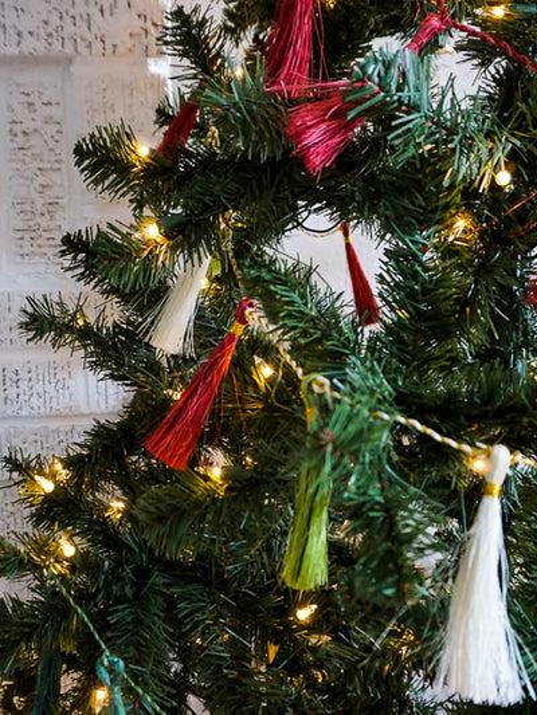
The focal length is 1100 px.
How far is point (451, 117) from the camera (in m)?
0.458
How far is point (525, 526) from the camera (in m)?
0.502
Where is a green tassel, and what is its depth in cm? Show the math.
Pixel: (309, 533)
Endpoints: (302, 589), (316, 467)
Span in the image = √((316 − 302)² + (589 − 467)²) = 123 px
True span ≈ 4.8 cm
Depth = focal length × true span / span in the image = 1100 × 4.8 / 123 = 42.9 cm
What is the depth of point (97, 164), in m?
0.595
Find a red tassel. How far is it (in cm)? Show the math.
Pixel: (196, 400)
Endpoints: (163, 460), (251, 301)
Span in the image = √((251 − 163)² + (460 − 301)²) = 182 px
True span ≈ 8.6 cm
Depth = focal length × true span / span in the image = 1100 × 8.6 / 182 = 52.0 cm
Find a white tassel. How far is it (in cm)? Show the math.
Pixel: (485, 608)
Endpoints: (482, 702), (493, 447)
Span in the image = √((493 − 482)² + (702 − 447)²) = 255 px
True span ≈ 9.7 cm
Depth = focal length × true span / span in the image = 1100 × 9.7 / 255 = 41.8 cm
